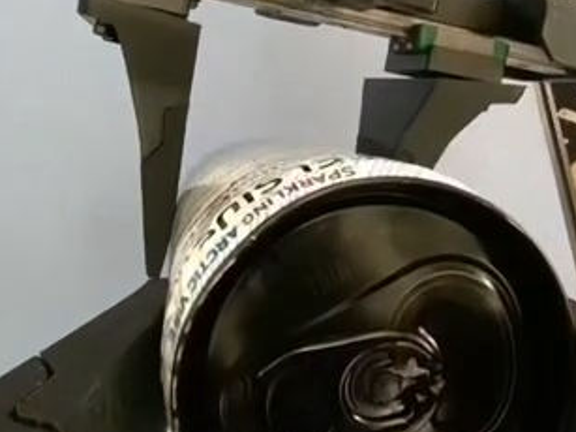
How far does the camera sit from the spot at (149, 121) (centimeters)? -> 17.7 cm
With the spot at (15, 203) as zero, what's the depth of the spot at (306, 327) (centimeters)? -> -22.9 cm
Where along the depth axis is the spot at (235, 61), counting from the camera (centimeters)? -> 45.1 cm
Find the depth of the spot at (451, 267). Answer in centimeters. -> 8.6 cm
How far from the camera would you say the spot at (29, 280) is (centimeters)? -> 29.2 cm
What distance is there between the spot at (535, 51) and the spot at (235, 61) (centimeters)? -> 29.3 cm
